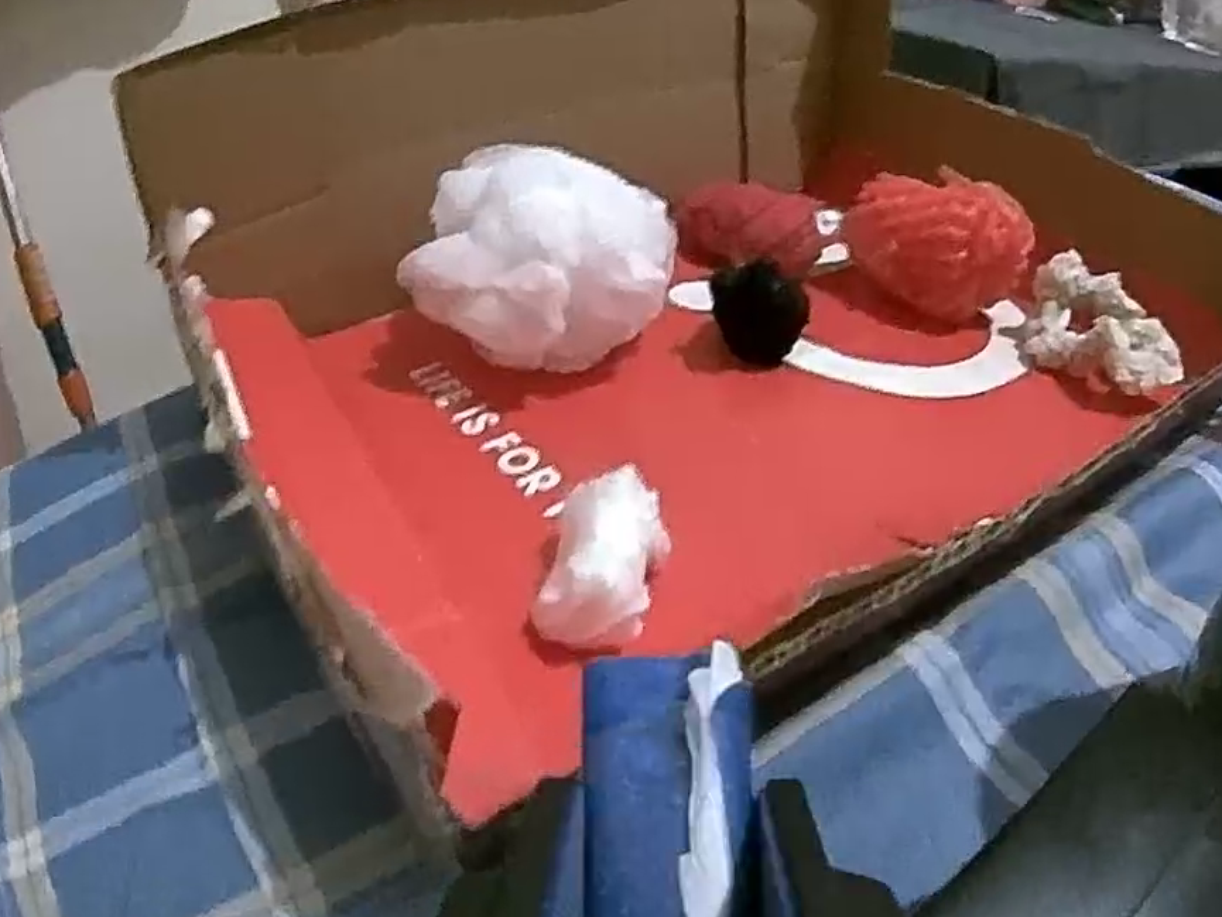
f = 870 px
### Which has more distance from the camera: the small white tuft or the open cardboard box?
The open cardboard box

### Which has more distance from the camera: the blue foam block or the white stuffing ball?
The white stuffing ball

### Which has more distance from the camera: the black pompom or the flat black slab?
The black pompom

